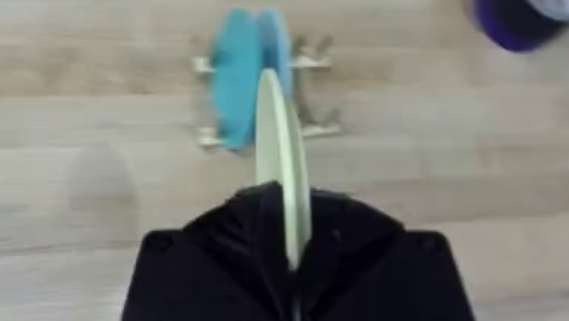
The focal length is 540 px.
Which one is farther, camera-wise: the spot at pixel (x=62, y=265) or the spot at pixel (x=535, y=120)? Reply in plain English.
I think the spot at pixel (x=535, y=120).

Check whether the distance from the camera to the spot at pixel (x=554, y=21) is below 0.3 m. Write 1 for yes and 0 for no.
0

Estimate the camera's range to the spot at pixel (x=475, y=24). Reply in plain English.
Somewhere near 0.580 m.

